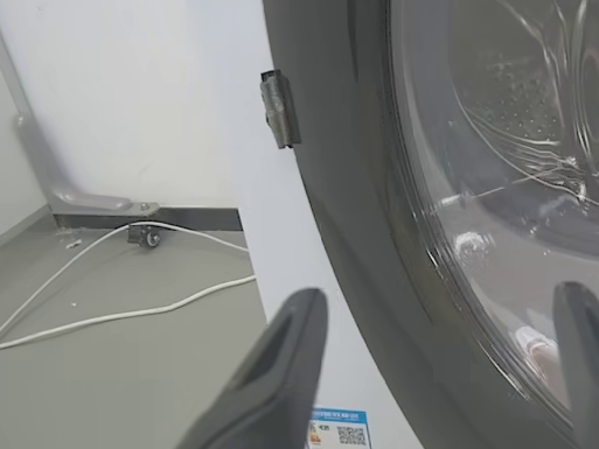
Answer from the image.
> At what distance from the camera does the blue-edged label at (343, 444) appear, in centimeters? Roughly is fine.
58 cm
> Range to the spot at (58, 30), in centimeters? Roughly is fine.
115 cm
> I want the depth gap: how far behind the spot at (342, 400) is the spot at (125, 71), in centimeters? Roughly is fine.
60 cm
